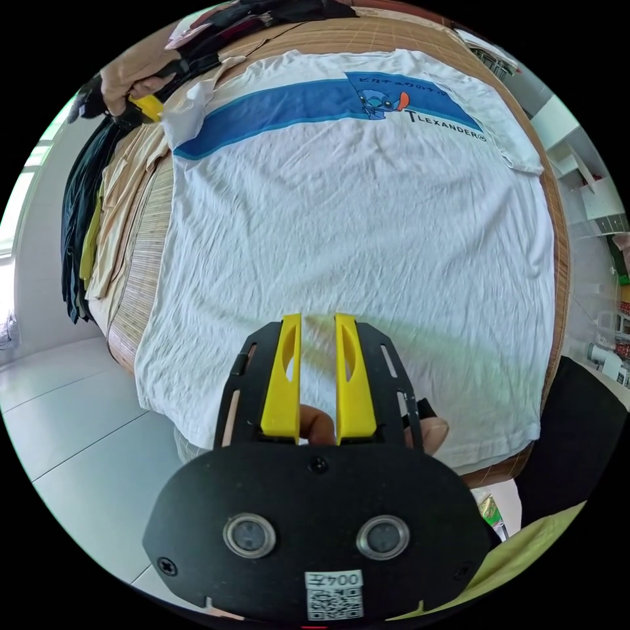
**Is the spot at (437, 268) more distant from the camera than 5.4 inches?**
Yes.

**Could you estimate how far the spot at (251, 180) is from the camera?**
8.2 inches.

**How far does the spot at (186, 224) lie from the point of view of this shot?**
9.2 inches.

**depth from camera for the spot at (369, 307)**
8.0 inches.

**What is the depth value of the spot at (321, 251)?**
8.1 inches.

